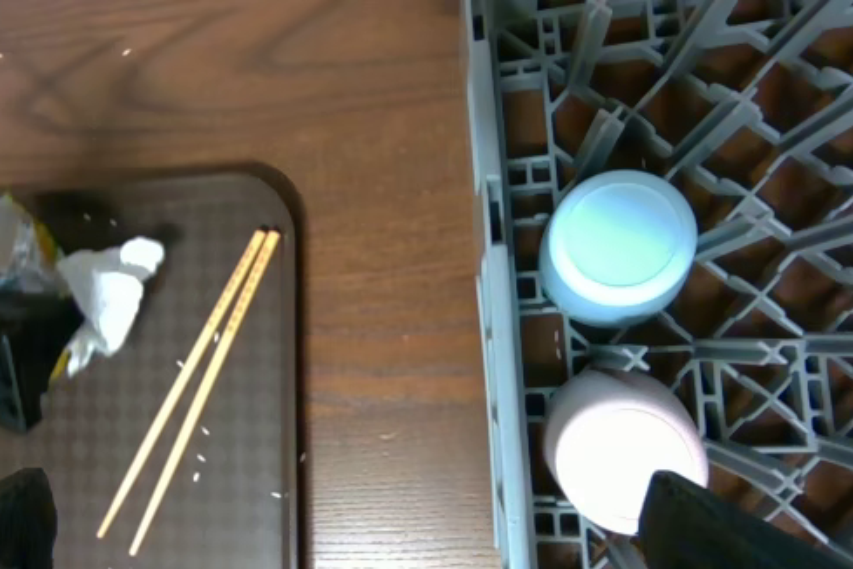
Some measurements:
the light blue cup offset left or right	right 10.6 cm
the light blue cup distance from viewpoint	23.0 cm
